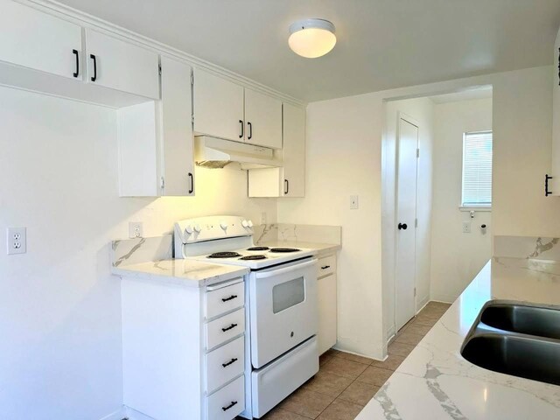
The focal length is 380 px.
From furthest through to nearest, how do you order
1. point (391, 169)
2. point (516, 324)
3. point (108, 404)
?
point (391, 169)
point (108, 404)
point (516, 324)

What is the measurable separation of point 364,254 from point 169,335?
1716 millimetres

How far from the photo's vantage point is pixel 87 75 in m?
1.76

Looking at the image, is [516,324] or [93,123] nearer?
[516,324]

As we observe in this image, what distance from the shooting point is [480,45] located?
210cm

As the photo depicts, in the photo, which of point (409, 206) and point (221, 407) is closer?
point (221, 407)

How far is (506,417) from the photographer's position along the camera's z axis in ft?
2.41

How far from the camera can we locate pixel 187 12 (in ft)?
5.62

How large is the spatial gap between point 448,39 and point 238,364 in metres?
2.12

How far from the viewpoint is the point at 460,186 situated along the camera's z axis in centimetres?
443

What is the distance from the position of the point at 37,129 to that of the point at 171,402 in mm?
1581

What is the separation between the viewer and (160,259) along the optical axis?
2.45 meters

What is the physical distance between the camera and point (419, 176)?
4.14 m

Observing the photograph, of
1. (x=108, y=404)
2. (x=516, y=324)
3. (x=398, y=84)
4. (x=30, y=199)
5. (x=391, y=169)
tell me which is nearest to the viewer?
(x=516, y=324)

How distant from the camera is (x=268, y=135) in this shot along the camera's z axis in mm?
2910

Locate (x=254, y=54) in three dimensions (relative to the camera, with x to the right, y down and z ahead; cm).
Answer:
(-15, -91, 222)

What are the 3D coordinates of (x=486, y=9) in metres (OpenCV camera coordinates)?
(0.93, -0.90, 1.69)

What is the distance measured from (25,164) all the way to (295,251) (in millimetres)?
1671

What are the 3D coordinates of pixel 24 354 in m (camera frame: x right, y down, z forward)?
(-1.25, 0.71, 1.86)

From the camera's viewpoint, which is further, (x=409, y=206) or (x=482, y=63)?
(x=409, y=206)

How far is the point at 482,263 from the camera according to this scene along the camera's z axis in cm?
431

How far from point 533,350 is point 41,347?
2.14 meters

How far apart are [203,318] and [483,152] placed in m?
3.82
